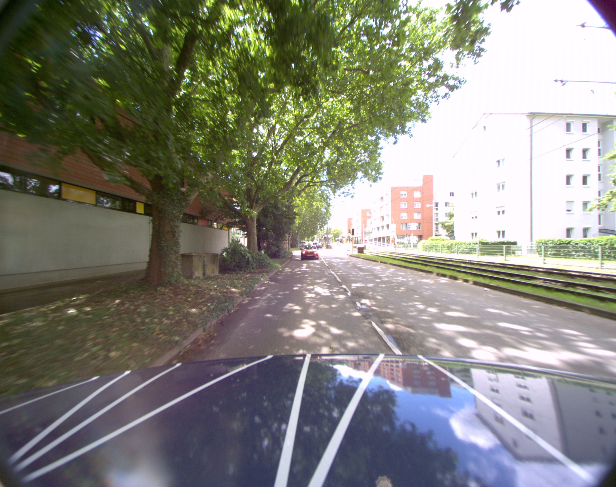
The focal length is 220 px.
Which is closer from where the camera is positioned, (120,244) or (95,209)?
(95,209)

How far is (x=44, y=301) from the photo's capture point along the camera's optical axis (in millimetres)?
6057

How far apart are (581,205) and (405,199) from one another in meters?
34.2

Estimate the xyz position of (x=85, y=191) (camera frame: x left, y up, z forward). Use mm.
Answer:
(9374, 2296, 9070)

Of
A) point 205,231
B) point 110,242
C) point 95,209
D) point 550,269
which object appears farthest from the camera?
point 205,231

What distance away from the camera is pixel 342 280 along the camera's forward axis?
31.6 ft

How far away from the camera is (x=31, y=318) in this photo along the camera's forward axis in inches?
176

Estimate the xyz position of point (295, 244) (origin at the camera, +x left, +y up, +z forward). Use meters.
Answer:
(3.80, 0.49, 59.23)

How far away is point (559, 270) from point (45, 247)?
22946 mm

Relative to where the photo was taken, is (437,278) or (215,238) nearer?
(437,278)

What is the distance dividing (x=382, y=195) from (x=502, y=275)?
56671 mm

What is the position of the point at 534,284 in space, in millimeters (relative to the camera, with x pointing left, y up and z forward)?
(-8868, -1533, 8508)

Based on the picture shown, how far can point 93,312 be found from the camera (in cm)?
450

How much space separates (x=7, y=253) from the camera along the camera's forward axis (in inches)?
266

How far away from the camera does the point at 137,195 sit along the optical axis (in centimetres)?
1112

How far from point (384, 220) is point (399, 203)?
262 inches

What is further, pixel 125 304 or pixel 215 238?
pixel 215 238

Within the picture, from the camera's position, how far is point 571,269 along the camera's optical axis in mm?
11244

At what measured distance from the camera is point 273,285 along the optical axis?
352 inches

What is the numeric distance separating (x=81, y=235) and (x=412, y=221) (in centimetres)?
5939

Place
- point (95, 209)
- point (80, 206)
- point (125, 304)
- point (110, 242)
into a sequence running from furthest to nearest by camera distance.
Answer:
point (110, 242) > point (95, 209) > point (80, 206) > point (125, 304)

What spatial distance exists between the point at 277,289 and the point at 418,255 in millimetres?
21400

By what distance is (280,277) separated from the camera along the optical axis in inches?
432
